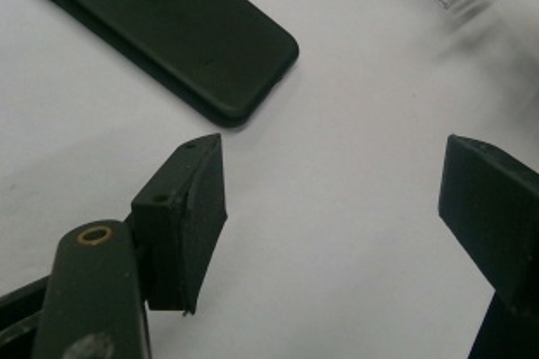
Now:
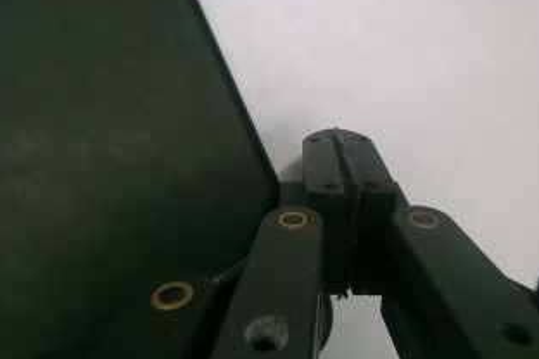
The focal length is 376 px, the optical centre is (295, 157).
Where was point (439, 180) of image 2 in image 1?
[302, 95]
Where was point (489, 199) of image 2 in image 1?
[337, 112]
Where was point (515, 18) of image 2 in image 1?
[362, 27]
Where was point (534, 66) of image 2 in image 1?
[375, 53]
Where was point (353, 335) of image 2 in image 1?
[237, 156]
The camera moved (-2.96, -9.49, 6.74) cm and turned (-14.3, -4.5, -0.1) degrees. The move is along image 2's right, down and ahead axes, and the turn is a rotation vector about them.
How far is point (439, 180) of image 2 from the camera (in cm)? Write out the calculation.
In image 1: (302, 95)
Lens distortion: small
Without the rotation = (302, 95) rotated by (14.3, 4.5, 0.1) degrees = (334, -8)
Shift in y = -8 − 180 = -188 px
Pixels from centre = -8 − 157 = -165 px
Depth = (focal length × move down − pixels from centre × move ahead) / shift = (376 × (-9.49) − (-165) × 6.74) / (-188) = (-3568.24 − (-1112.1)) / (-188) = -2456.14 / (-188) = 13.1 cm
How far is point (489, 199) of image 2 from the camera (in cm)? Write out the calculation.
In image 1: (337, 112)
Lens distortion: small
Without the rotation = (337, 112) rotated by (14.3, 4.5, 0.1) degrees = (371, 11)
Shift in y = 11 − 199 = -188 px
Pixels from centre = 11 − 157 = -146 px
Depth = (focal length × move down − pixels from centre × move ahead) / shift = (376 × (-9.49) − (-146) × 6.74) / (-188) = (-3568.24 − (-984.04)) / (-188) = -2584.2 / (-188) = 13.7 cm
